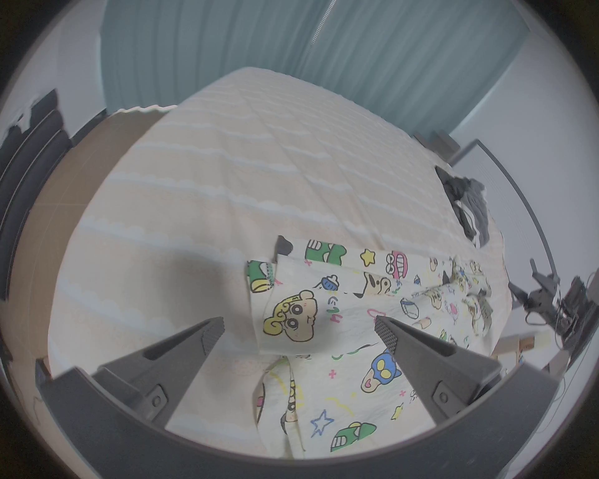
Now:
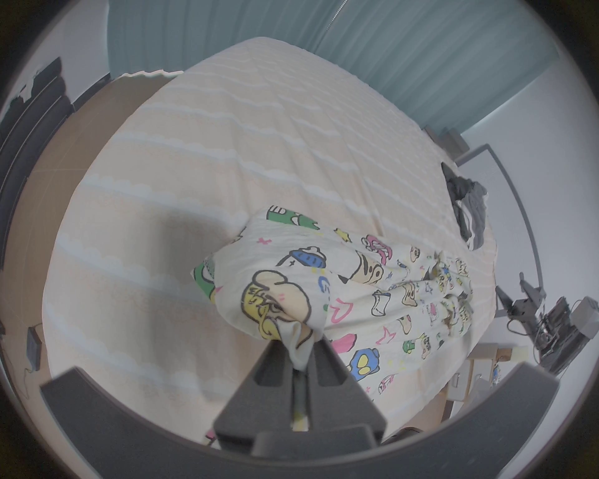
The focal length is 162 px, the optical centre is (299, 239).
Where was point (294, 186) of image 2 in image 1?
[288, 215]
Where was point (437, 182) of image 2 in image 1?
[434, 187]
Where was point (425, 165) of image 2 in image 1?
[419, 173]
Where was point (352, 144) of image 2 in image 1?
[344, 164]
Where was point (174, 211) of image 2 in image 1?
[167, 252]
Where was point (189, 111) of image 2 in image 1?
[179, 148]
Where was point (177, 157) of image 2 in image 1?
[169, 195]
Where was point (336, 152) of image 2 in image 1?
[328, 173]
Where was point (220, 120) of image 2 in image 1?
[210, 155]
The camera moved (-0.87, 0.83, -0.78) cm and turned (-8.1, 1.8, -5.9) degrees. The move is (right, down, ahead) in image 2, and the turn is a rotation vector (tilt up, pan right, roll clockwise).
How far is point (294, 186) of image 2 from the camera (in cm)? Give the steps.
Same point in image 1: (288, 215)
Lens distortion: small
Without the rotation = (288, 215) rotated by (8.1, -1.8, 5.9) degrees = (286, 190)
Disparity in x = 286 - 294 = -8 px, too small to triangulate
Estimated depth ≈ 19.7 cm
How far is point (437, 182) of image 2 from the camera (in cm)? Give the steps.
Same point in image 1: (434, 187)
Lens distortion: too large to triangulate
Estimated depth ≈ 52.4 cm
